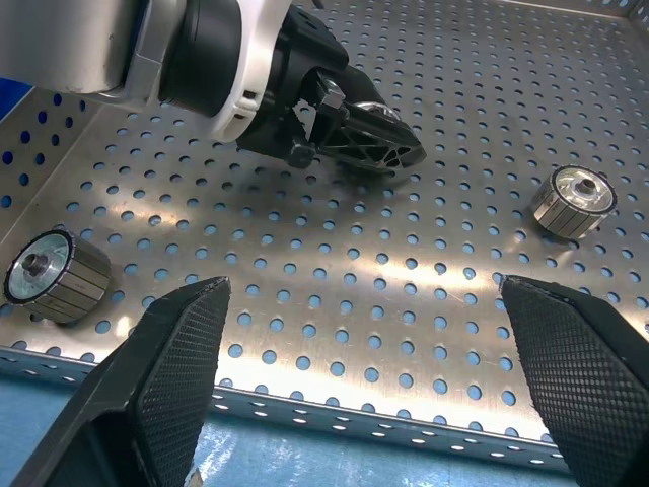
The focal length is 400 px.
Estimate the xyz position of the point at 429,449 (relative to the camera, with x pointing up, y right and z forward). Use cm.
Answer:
(-8.6, 4.6, 16.6)

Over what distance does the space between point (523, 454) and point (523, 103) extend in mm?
261

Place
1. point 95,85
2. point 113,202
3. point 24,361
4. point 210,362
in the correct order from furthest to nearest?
point 113,202 > point 24,361 > point 95,85 > point 210,362

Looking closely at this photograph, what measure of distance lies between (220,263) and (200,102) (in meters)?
0.078

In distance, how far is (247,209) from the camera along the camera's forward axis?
224 millimetres

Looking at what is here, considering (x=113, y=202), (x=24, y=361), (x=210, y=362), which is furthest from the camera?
(x=113, y=202)

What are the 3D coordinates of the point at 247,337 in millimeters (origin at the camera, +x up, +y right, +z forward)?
(-43, -33, 183)

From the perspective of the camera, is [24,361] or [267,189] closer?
[24,361]

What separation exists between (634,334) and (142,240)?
20.2cm

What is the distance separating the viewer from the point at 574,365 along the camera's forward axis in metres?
0.074

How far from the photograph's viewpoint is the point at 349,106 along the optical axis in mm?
186

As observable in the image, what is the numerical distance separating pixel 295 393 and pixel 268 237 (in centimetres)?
8.2

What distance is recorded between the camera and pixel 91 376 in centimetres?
6.3

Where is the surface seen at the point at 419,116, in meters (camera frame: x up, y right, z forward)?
(0.093, 0.072, 0.288)

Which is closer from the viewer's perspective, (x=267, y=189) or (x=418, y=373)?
(x=418, y=373)

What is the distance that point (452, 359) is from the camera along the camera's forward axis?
0.186 m

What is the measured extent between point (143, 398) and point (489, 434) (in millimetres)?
130

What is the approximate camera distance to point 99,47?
0.416 ft

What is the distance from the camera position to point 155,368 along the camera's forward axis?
0.211ft

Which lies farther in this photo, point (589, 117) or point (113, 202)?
point (589, 117)

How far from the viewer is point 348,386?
175 millimetres

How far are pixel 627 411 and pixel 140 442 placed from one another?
0.075 m

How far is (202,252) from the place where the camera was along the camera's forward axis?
0.206 meters
